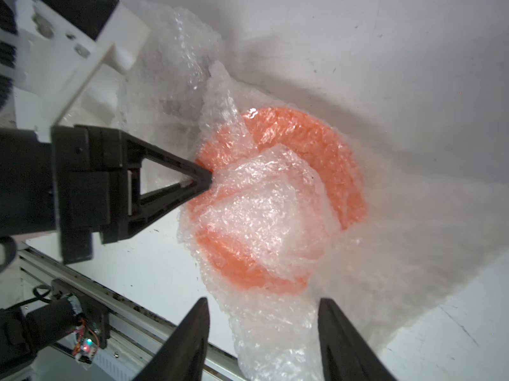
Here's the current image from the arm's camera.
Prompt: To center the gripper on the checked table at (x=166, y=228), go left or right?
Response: This photo doesn't show any checked table.

